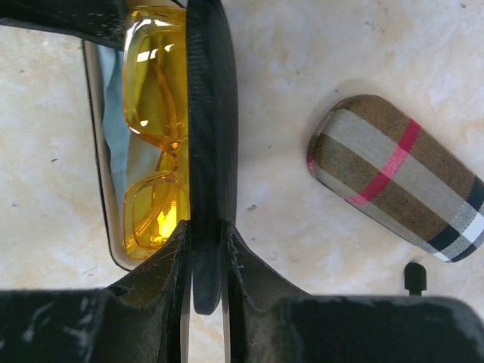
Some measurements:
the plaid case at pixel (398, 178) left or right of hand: right
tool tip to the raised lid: 5.3 cm
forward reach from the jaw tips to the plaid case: 4.6 cm
